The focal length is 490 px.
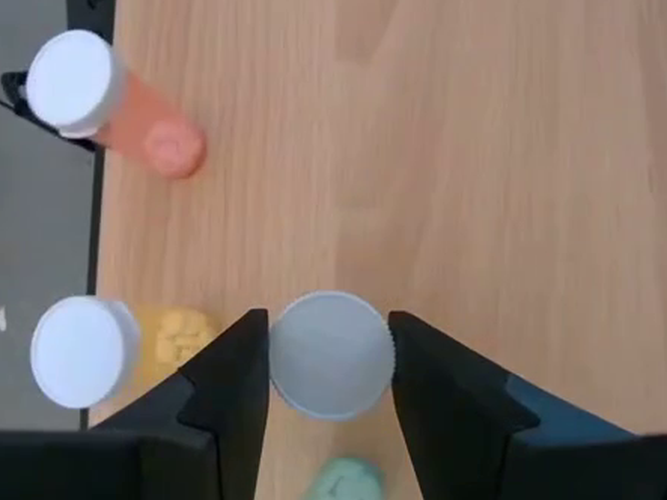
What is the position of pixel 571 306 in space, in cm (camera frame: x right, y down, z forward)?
(6.9, 1.7, 14.9)

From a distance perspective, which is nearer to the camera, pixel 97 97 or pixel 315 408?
pixel 315 408

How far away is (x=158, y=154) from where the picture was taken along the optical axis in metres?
0.159

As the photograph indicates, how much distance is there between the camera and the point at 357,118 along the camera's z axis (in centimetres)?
16.7

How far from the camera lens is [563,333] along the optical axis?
0.487ft

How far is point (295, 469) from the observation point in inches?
6.05

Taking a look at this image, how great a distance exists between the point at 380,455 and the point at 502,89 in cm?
12.1

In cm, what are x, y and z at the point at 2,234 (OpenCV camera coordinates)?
(-82.0, -3.9, 112.9)

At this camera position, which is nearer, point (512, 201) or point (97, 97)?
point (97, 97)

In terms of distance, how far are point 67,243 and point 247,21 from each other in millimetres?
1104

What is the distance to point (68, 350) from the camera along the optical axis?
0.359 feet

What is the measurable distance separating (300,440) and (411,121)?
0.110 metres

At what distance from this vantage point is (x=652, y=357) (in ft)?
0.473

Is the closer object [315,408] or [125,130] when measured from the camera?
[315,408]

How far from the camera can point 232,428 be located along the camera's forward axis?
66 mm

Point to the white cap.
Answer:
(330, 410)

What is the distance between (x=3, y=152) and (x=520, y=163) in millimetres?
1364

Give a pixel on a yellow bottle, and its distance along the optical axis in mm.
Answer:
[85, 351], 109 mm

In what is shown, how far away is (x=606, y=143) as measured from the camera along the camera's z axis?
0.506 ft
